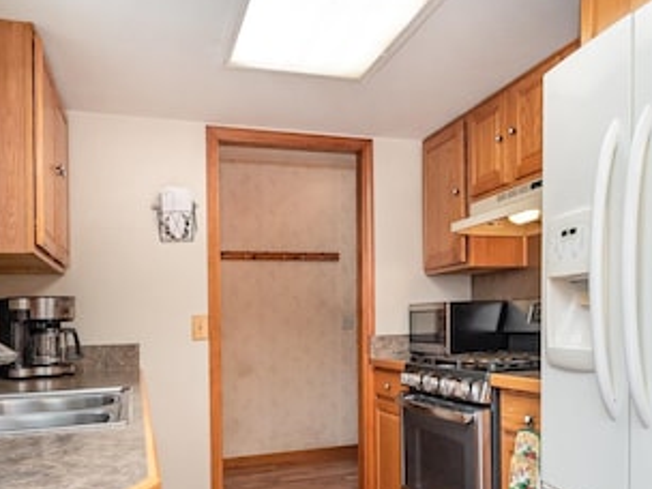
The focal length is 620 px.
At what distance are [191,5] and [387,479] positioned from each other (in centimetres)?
232

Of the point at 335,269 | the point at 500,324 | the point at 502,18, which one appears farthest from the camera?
the point at 335,269

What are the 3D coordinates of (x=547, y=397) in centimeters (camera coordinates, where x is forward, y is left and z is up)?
(151, -57, -39)

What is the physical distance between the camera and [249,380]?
472 cm

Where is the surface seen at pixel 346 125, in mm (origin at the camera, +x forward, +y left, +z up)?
(3261, -119, 590)

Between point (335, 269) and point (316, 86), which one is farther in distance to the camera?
point (335, 269)

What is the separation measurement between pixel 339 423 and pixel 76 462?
4.04 meters

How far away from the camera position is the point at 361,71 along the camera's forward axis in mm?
2574

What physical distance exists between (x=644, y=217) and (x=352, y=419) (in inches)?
157

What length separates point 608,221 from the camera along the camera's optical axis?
129cm

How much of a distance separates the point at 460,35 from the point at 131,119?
1682 mm

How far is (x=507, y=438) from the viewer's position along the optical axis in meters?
2.04

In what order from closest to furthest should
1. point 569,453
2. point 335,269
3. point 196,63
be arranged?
1. point 569,453
2. point 196,63
3. point 335,269

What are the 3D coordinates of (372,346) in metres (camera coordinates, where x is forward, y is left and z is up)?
(3.34, -0.26, -0.57)

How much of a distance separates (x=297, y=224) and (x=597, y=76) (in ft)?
11.9

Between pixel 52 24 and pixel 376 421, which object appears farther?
pixel 376 421

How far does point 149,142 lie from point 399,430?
6.09ft

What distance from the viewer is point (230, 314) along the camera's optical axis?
477 centimetres

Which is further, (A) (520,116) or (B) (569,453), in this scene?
(A) (520,116)

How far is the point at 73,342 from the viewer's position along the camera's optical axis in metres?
2.81

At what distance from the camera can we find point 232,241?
15.8 ft

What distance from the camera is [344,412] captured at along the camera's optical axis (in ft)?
16.0

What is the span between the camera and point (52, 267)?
2574 millimetres
